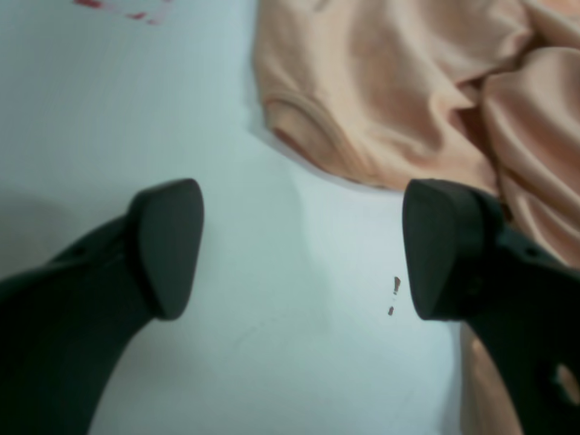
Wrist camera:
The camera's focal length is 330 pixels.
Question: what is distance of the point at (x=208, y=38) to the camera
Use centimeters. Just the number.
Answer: 27.2

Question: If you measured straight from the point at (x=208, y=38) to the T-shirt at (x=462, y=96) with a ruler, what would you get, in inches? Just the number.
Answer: 7.9

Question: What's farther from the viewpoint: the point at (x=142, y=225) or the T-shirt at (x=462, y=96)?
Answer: T-shirt at (x=462, y=96)

